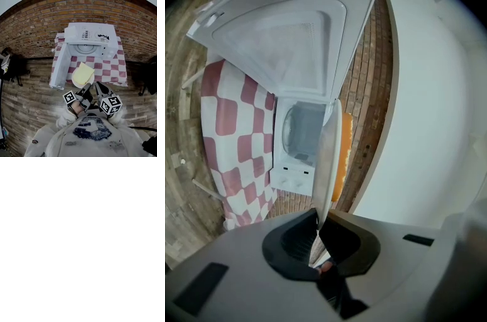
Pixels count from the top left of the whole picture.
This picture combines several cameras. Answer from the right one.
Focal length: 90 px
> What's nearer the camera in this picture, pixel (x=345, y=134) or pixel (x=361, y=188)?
pixel (x=345, y=134)
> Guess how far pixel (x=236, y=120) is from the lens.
~176 millimeters
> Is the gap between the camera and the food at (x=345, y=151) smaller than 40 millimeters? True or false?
false
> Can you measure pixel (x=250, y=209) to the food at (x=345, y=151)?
~436 millimeters
